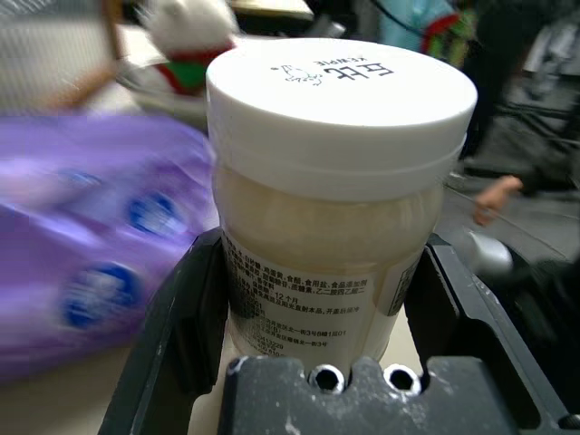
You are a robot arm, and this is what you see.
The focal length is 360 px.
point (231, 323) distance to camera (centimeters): 10.3
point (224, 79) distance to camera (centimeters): 6.7
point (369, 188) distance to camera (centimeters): 6.1
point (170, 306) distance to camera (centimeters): 7.1
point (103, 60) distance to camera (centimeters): 40.7
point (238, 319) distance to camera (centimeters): 9.3
